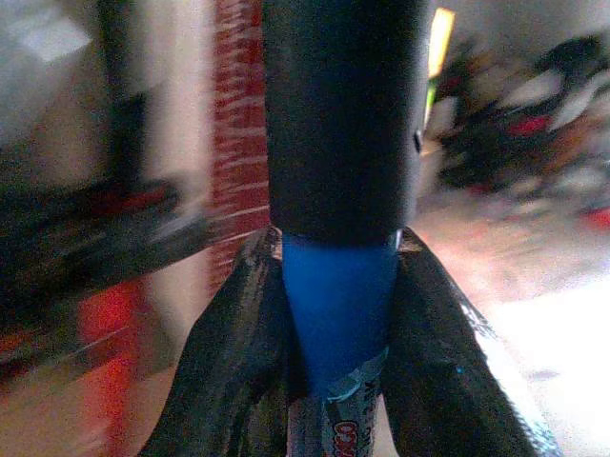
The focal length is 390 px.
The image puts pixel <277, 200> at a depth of 66 millimeters.
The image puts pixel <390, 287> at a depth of 66 millimeters.
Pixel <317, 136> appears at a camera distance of 56 millimeters.
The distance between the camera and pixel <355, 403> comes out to 71 millimeters.
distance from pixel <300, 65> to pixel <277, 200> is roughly 22 millimeters
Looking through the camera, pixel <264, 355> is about 61 millimeters away.
